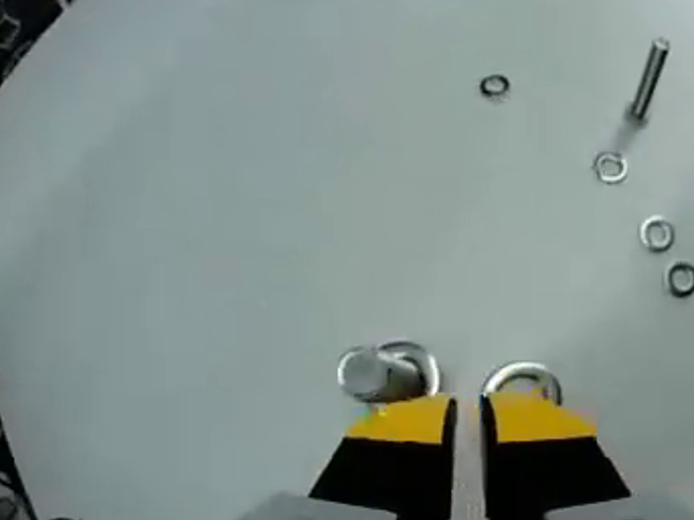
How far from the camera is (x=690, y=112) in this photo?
0.186 m

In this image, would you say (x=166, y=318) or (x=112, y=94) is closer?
(x=166, y=318)

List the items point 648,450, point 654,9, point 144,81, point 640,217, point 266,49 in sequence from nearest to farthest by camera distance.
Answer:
point 648,450 → point 640,217 → point 654,9 → point 266,49 → point 144,81

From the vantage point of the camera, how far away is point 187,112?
33.1 centimetres

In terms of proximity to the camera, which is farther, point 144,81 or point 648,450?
point 144,81

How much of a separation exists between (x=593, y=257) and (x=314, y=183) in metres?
0.164

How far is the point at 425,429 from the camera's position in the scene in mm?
93

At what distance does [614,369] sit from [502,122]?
0.152 meters

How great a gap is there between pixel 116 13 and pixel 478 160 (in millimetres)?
622

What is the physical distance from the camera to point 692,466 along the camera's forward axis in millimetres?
134

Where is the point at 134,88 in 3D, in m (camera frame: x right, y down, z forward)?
(-0.234, -0.164, 0.385)

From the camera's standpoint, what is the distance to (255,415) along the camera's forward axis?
220 mm

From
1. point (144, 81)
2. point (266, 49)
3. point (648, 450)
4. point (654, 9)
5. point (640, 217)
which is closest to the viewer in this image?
point (648, 450)

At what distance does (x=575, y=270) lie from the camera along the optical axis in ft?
0.613

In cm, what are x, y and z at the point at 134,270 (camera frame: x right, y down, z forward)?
(-15.8, 1.2, 28.8)

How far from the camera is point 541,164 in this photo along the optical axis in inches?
8.32

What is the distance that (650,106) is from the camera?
0.198 meters

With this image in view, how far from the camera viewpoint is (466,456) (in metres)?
0.177

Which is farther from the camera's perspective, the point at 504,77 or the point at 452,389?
the point at 504,77

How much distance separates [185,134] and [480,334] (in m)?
0.267

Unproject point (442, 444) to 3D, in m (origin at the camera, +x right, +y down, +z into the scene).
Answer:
(0.019, 0.041, 0.087)

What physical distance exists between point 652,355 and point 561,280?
0.059m

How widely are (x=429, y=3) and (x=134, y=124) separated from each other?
0.934ft
